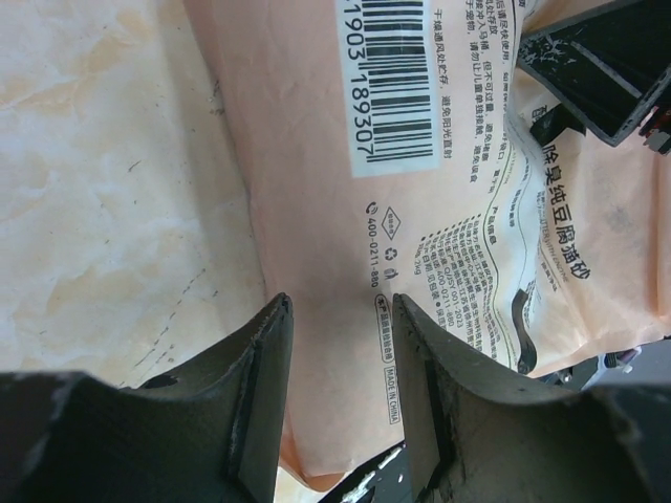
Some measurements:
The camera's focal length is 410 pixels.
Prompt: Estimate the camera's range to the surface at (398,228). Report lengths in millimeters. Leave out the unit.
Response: 147

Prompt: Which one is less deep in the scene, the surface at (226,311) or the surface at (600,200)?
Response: surface at (226,311)

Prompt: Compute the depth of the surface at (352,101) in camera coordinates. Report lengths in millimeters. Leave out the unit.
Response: 130

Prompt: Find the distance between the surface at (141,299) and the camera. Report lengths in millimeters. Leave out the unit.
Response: 168

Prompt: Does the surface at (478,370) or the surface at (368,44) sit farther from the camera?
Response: surface at (368,44)

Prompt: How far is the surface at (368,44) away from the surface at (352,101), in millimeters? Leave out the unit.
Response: 18

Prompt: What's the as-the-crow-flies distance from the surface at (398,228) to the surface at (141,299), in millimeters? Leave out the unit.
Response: 109

